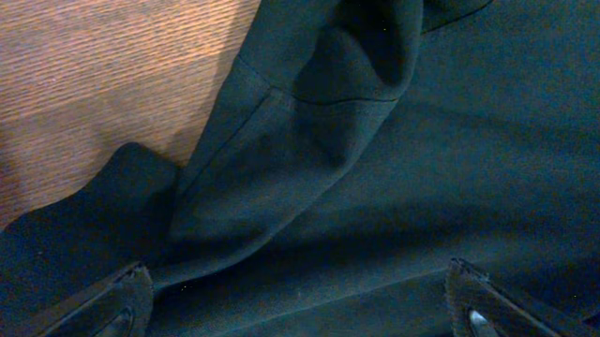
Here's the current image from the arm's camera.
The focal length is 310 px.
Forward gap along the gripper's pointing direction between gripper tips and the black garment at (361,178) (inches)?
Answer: 4 inches
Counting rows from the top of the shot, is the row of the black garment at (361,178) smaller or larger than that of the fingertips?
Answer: smaller
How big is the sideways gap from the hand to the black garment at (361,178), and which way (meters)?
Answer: 0.04 meters right
